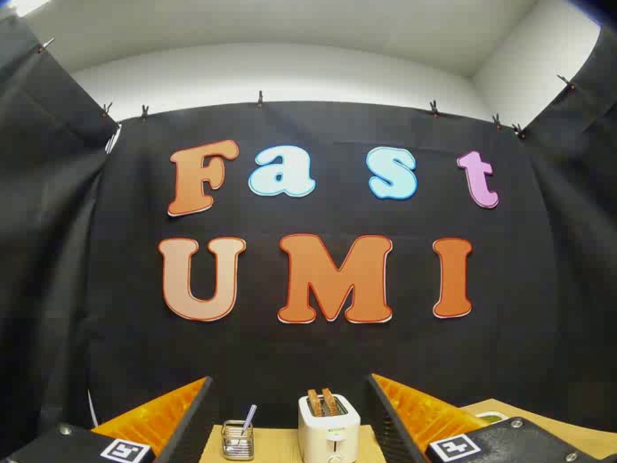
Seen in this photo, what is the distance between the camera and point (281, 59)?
1913mm

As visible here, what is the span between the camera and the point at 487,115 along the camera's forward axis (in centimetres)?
199.9

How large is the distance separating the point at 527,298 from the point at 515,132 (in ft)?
3.348

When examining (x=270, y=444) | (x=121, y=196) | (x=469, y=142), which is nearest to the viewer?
(x=270, y=444)

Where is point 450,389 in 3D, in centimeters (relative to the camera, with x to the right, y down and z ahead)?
(49.0, 58.3, 75.0)

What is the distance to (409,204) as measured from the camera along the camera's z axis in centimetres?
95.9

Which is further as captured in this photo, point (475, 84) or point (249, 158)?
point (475, 84)

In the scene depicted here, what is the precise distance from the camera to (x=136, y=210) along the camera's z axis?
919mm

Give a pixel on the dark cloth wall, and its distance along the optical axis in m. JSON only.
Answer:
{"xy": [320, 353], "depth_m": 0.776}

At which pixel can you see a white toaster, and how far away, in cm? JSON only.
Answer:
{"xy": [328, 431], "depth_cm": 45.4}

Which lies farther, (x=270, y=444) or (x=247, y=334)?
(x=247, y=334)

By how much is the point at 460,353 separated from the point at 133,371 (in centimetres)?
109.8

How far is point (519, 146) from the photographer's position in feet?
3.833

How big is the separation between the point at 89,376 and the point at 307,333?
2.627 feet

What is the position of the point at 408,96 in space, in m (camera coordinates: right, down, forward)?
(0.762, -1.184, 1.903)

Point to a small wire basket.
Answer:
[239,442]

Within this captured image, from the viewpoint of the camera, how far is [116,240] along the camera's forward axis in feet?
2.857

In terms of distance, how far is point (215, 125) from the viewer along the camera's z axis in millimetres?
1079

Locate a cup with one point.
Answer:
(491,417)

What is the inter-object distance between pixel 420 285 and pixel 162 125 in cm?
124.7

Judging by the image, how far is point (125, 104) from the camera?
162.8 cm
